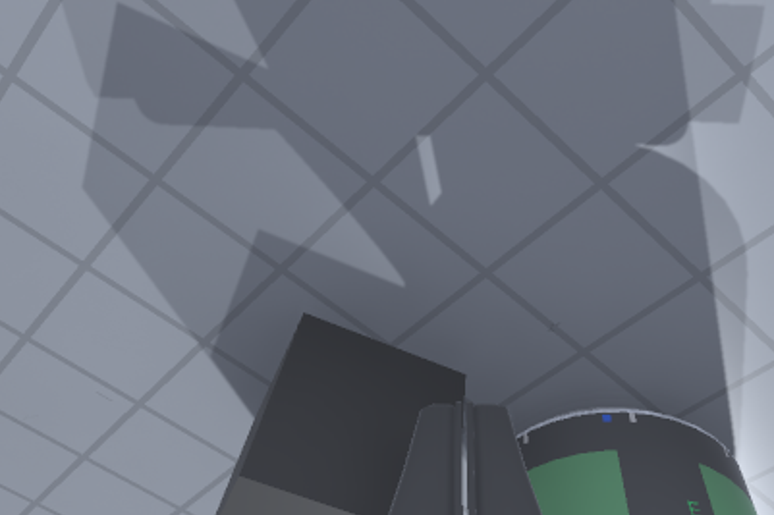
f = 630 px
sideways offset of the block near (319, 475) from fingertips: 2.6 cm to the left
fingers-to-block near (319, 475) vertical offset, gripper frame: 0.1 cm down
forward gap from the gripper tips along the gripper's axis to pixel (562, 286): 2.1 cm
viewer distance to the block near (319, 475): 11.2 cm
